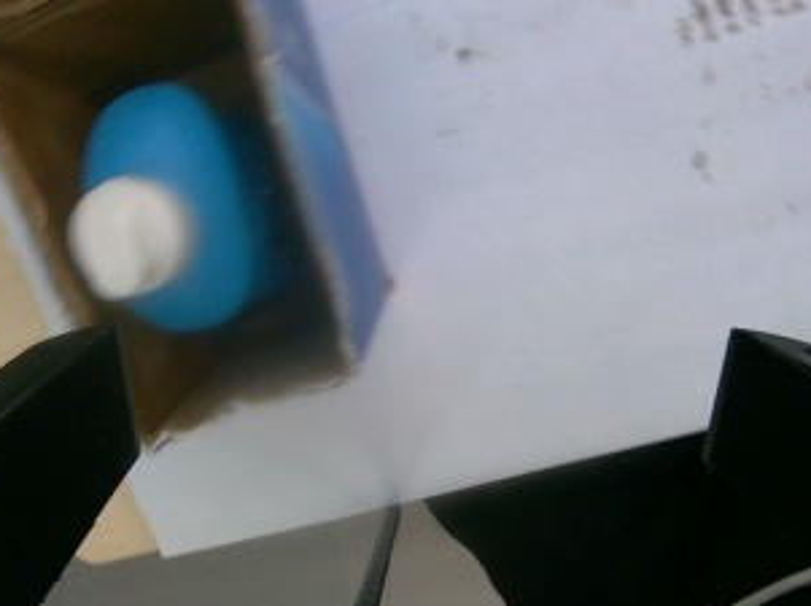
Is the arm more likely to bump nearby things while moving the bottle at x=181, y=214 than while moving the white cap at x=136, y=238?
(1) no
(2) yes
2
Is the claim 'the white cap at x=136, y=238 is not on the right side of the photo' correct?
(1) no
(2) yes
2
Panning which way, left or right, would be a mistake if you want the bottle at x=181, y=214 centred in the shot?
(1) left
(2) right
2
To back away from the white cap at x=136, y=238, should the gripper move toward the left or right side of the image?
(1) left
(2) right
2
